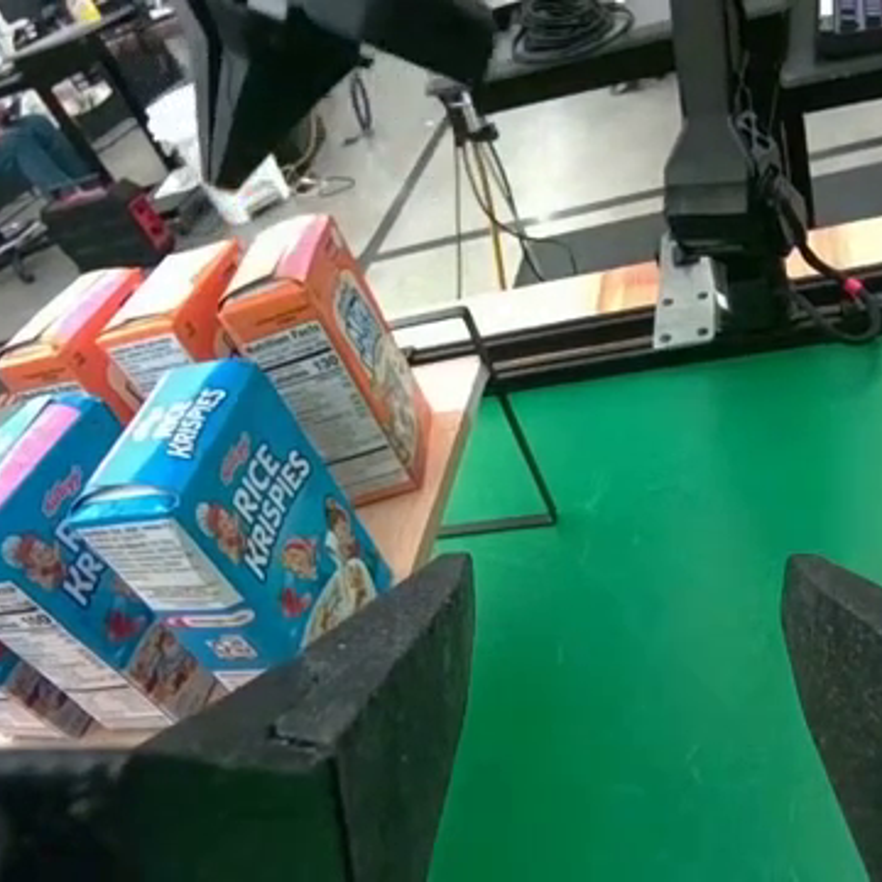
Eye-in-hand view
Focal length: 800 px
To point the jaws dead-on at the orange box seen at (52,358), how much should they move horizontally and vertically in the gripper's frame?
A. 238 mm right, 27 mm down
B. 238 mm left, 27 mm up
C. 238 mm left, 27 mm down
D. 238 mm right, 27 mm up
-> C
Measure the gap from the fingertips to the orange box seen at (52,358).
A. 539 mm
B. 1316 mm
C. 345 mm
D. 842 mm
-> C
